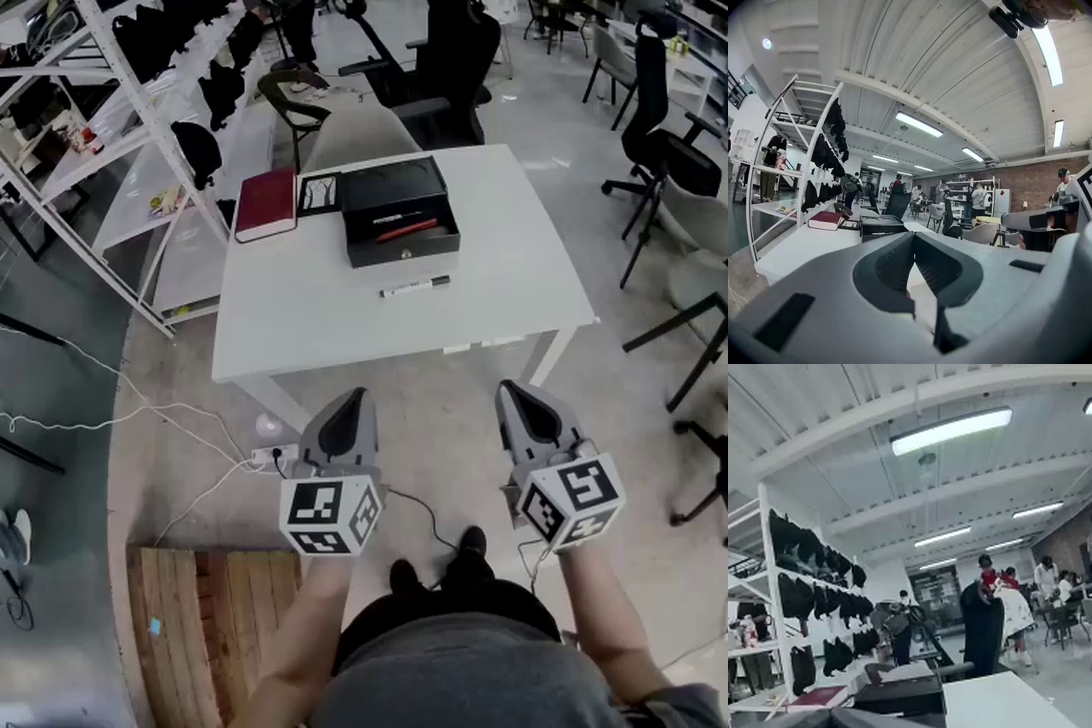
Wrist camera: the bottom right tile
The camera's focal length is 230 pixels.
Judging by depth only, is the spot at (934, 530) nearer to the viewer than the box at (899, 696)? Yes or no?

No

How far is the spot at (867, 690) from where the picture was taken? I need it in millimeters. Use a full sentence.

The camera is separated from the spot at (867, 690) by 576 mm.

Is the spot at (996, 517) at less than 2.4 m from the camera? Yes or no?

No

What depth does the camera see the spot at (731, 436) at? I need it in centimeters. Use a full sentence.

The z-distance from the camera to the spot at (731, 436) is 158.9 cm.

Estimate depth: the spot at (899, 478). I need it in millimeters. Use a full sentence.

Looking through the camera, the spot at (899, 478) is about 3193 mm away.

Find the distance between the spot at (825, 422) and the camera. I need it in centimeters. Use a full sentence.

The camera is separated from the spot at (825, 422) by 192.1 cm.

